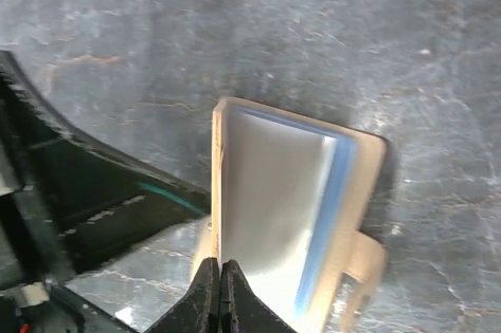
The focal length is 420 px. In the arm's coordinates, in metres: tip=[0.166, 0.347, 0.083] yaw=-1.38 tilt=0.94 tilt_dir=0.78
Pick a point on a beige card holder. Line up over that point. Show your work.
Beige card holder: pixel (353, 257)
Going straight down, the gripper lands at: (303, 241)
Offset right in the picture ≈ 0.024 m
Offset up in the picture ≈ -0.006 m
Picture right, in the arm's axes = (cos(yaw), sin(yaw)) = (cos(-1.38), sin(-1.38)) = (0.190, -0.982)
Picture up, in the arm's axes = (-sin(yaw), cos(yaw)) = (0.982, 0.190)
Move = offset right × picture right + offset up × picture up = 0.024 × (0.190, -0.982) + (-0.006) × (0.982, 0.190) = (-0.001, -0.025) m
Target = tip + move = (0.166, 0.347) + (-0.001, -0.025) = (0.165, 0.322) m
Distance to move = √((-0.001)² + (-0.025)²) = 0.025 m
Already lined up (within 0.02 m)? 0.025 ≥ 0.02, so no
